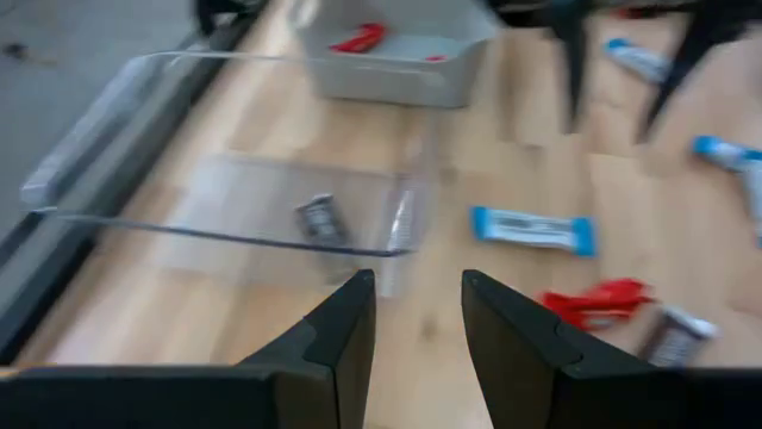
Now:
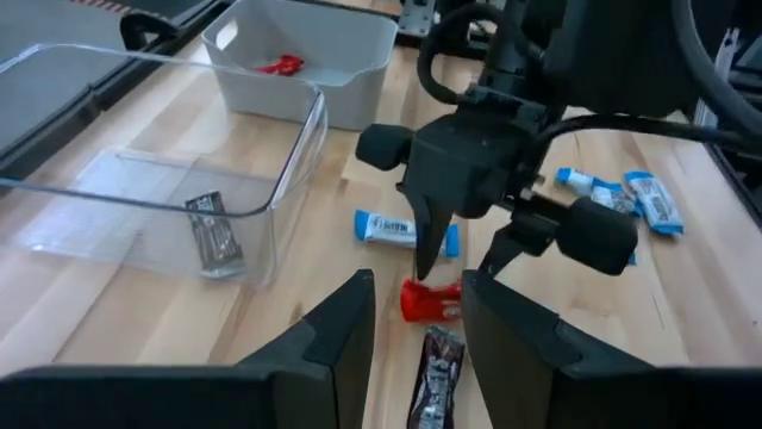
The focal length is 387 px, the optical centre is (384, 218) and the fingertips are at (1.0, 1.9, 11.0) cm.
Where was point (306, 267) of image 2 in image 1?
[427, 274]
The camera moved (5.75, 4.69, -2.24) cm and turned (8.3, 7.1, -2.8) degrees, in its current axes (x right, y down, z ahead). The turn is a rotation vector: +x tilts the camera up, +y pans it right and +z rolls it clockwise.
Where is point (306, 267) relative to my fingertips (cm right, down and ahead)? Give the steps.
Same point in image 1: (427, 274)
Lens distortion: small
With the camera's turn undone = (427, 274) rotated by (-8.3, -7.1, 2.8) degrees = (375, 333)
Parallax in x = 375 - 306 = 69 px
Pixels from centre = 375 - 384 = -9 px
Depth = (focal length × move right - pixels from centre × move ahead) / parallax = (387 × 5.75 - (-9) × (-2.24)) / 69 = (2225.25 - 20.16) / 69 = 2205.09 / 69 = 32.0 cm
Right of the camera = (x - centre x) × depth / focal length = (306 - 384) × 32.0 / 387 = -6.4 cm
Down from the camera = (y - centre y) × depth / focal length = (267 - 218) × 32.0 / 387 = 4.1 cm
From the fingertips = (right, down, depth) - fingertips = (-6.4, 4.1, 32.0) - (1.0, 1.9, 11.0) = (-7.4, 2.2, 21.0) cm
Is that point where the fingertips would close? no
